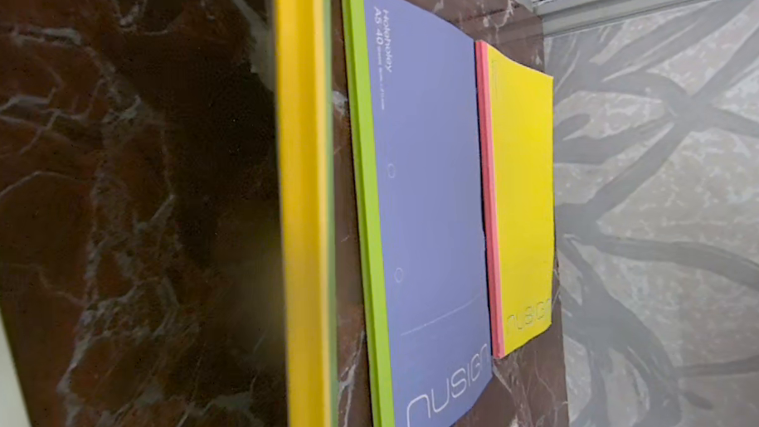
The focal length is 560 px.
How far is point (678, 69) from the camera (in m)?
0.572
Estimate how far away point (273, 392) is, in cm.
20.4
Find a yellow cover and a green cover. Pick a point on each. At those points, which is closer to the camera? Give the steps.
Yellow cover: at (512, 88), depth ~ 44.0 cm
Green cover: at (362, 126), depth ~ 25.8 cm
Depths: 25.8 < 44.0
Closer: green cover
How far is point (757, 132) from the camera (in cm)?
53.8
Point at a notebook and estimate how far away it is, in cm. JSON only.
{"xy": [412, 57], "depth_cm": 29.7}
